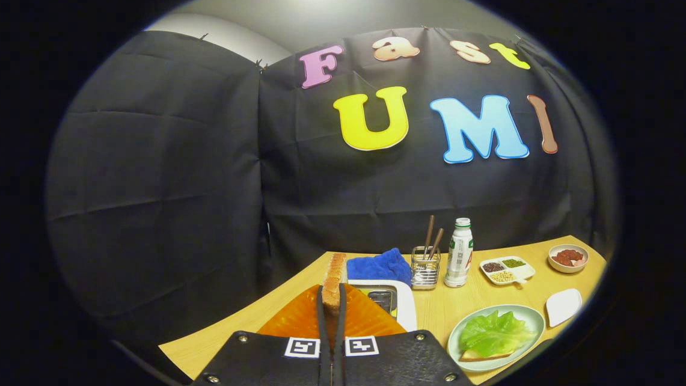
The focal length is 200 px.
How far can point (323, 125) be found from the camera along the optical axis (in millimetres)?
806

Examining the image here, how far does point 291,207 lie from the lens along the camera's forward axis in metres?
0.888

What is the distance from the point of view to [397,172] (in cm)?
70.6

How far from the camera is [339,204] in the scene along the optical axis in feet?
2.620

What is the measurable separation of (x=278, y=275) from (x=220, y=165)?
0.718 metres

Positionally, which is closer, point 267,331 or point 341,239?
point 267,331

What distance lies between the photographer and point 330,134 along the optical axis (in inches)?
31.30

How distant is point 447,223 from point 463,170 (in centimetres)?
22.5

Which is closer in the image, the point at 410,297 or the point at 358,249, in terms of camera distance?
the point at 410,297

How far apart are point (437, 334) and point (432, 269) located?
0.214m

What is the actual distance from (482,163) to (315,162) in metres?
0.664

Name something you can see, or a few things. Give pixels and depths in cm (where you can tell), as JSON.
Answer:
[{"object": "orange tray", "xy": [303, 317], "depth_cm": 8.4}, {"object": "bread slice", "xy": [334, 278]}]

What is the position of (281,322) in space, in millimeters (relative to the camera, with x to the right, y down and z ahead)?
(-31, 76, 76)

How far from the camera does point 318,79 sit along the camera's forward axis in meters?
0.813

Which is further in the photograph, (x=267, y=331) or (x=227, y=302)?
(x=227, y=302)

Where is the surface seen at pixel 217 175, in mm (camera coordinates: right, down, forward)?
(-528, -97, 709)

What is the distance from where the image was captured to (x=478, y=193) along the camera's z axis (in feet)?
1.907

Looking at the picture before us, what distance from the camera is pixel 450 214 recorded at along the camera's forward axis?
0.628m
